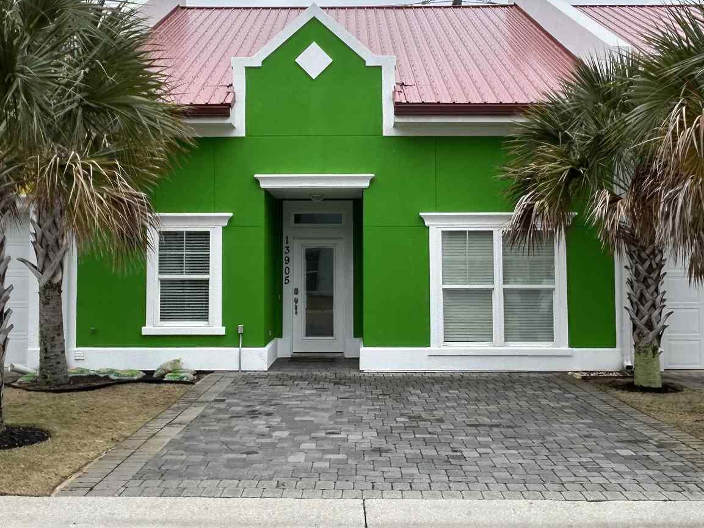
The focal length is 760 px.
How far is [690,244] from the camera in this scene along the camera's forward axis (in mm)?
8646

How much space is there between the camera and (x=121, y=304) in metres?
12.8

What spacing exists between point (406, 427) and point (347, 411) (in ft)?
3.55

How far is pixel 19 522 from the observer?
18.5 ft

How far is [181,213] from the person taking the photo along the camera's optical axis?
502 inches

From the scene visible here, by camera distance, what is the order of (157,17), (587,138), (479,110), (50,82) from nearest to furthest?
(50,82)
(587,138)
(479,110)
(157,17)

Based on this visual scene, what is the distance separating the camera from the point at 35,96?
6.88m

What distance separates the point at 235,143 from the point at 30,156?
564cm

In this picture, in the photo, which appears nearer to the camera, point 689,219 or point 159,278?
point 689,219

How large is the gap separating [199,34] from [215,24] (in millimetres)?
1119

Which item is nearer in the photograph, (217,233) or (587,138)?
(587,138)

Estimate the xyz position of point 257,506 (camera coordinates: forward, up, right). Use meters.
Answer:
(5.88, -1.86, -0.72)

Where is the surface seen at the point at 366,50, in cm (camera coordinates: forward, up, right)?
(1275, 365, 24)

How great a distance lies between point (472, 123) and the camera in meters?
12.6

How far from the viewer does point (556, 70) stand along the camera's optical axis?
1428 centimetres

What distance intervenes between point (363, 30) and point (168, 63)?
487 centimetres

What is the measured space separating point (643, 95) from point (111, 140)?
20.0 ft

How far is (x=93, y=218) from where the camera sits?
7.07 meters

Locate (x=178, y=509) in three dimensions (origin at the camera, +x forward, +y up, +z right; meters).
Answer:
(5.84, -1.86, -1.32)

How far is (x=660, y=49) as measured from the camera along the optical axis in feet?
25.6

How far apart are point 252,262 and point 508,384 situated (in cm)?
462

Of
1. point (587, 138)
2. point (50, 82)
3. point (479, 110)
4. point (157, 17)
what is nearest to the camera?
point (50, 82)

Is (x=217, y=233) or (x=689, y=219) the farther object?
(x=217, y=233)
